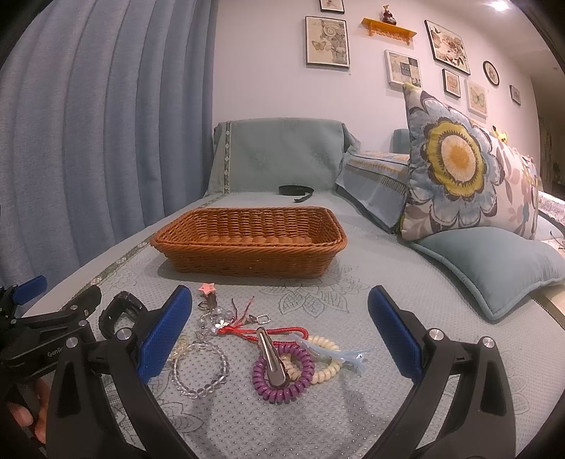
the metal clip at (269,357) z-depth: 6.2in
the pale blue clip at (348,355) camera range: 6.3in
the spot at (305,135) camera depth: 46.4in
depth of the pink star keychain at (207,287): 10.4in
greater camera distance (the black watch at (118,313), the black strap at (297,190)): the black strap
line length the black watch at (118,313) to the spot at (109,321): 0.7in
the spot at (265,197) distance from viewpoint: 39.5in
